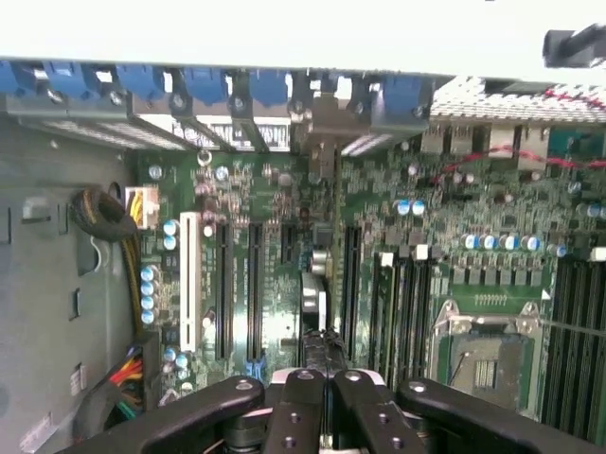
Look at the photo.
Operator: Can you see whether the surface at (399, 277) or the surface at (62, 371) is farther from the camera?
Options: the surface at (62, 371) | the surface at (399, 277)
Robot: the surface at (399, 277)
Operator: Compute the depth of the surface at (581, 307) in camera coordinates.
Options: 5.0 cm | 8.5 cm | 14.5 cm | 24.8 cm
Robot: 24.8 cm
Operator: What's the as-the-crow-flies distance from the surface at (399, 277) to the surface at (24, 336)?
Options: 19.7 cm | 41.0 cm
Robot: 19.7 cm
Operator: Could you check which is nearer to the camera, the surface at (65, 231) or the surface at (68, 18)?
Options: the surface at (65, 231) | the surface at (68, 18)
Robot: the surface at (68, 18)
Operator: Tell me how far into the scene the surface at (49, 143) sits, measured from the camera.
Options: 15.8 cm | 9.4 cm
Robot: 15.8 cm
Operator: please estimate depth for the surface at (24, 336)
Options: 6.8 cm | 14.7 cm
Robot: 14.7 cm
